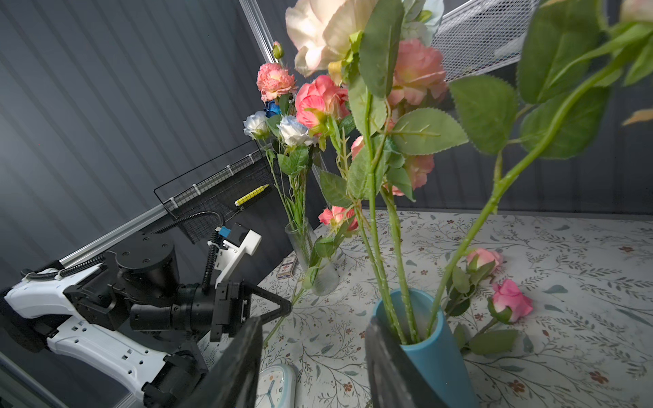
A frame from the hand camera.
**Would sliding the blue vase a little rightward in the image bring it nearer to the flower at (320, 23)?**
No

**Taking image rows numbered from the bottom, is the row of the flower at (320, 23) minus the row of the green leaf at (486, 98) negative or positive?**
Positive

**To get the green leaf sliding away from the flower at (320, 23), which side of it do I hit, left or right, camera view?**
Left

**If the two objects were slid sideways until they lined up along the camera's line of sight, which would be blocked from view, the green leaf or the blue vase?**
The blue vase

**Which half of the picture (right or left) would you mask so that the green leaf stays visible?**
Left

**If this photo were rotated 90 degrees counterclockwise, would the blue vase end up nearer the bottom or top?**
Top

